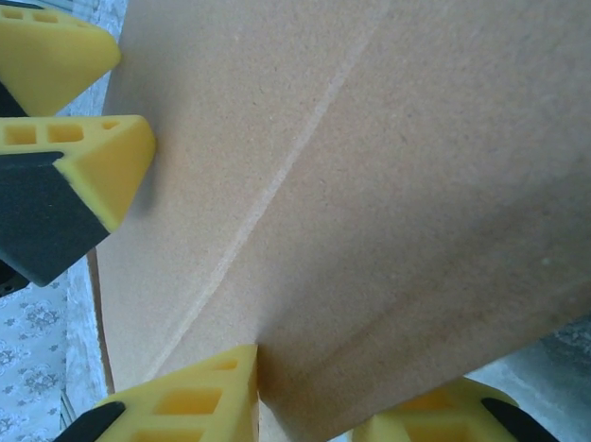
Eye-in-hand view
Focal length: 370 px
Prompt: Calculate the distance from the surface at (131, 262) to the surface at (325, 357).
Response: 0.13 m

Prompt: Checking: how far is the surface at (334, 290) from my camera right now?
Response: 0.08 m

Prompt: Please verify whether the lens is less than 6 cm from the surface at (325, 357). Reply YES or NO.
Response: NO

